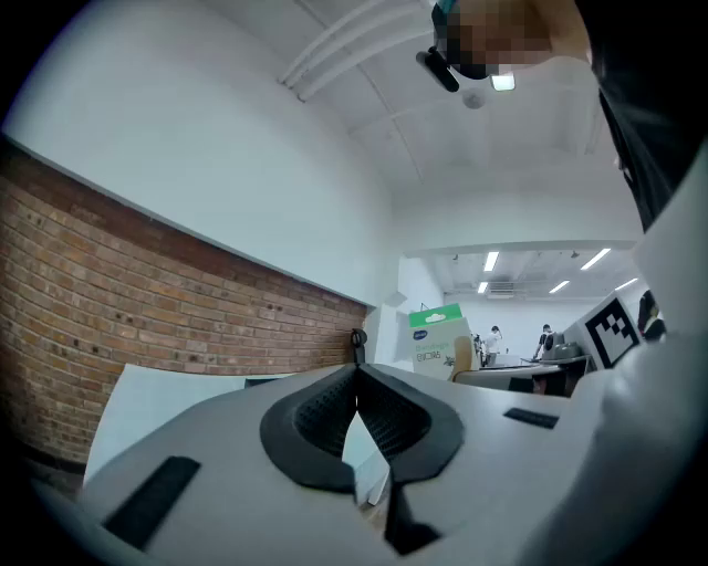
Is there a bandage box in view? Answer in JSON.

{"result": true}

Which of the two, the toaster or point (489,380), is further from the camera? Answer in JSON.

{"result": null}

